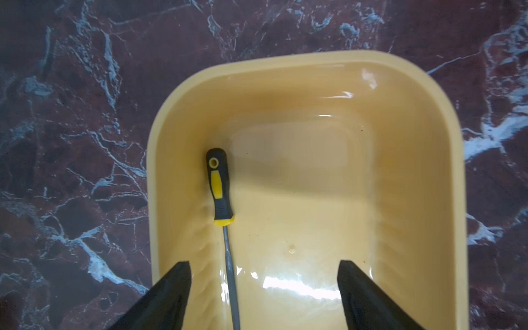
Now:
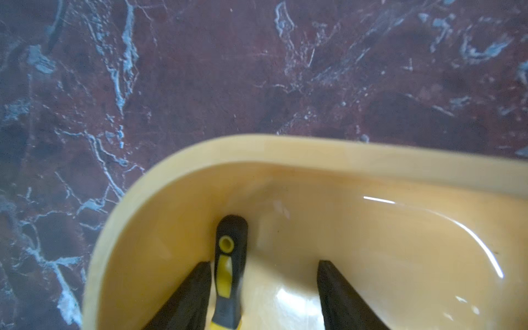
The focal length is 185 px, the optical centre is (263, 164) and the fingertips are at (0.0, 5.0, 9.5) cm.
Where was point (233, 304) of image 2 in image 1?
[225, 202]
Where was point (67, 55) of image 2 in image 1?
[61, 78]
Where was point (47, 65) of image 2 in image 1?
[45, 89]
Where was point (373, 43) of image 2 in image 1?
[267, 29]
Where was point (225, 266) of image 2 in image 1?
[216, 177]
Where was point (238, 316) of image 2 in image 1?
[231, 213]
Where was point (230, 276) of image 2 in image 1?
[220, 183]
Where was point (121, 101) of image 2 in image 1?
[112, 101]
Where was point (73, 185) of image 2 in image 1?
[84, 173]
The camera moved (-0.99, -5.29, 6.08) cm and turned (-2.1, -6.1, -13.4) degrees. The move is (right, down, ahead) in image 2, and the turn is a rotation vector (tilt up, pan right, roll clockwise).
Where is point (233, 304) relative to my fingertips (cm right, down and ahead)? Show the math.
Match in image 1: (225, 202)
Lens distortion: small
Without the rotation = (225, 202) rotated by (2.1, 6.1, 13.4) degrees = (238, 187)
Disparity in y = 187 - 304 = -117 px
Pixels from centre = 187 - 164 = 23 px
Depth = (focal length * move down - pixels from centre * move ahead) / disparity = (185 * (-5.29) - 23 * 6.08) / (-117) = (-978.65 - 139.84) / (-117) = -1118.49 / (-117) = 9.6 cm
Right of the camera ≈ -1.6 cm
Down from the camera ≈ 6.8 cm
Offset = (right, down, depth) - fingertips = (-1.6, 6.8, 9.6) - (0.0, 5.0, 9.5) = (-1.6, 1.8, 0.1) cm
Would closing now pinch that exact spot? maybe
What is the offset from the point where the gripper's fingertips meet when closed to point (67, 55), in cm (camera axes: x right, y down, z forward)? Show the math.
Match in image 1: (61, 78)
Lens distortion: small
Without the rotation = (61, 78) rotated by (2.1, 6.1, 13.4) degrees = (119, 39)
Disparity in x = 119 - 67 = 52 px
Pixels from centre = 119 - 263 = -144 px
Depth = (focal length * move right - pixels from centre * move ahead) / disparity = (185 * (-0.99) - (-144) * 6.08) / 52 = (-183.15 - (-875.52)) / 52 = 692.37 / 52 = 13.3 cm
Right of the camera ≈ -14.1 cm
Down from the camera ≈ -7.4 cm
Offset = (right, down, depth) - fingertips = (-14.1, -7.4, 13.3) - (0.0, 5.0, 9.5) = (-14.1, -12.4, 3.8) cm
Would closing now pinch that exact spot? no
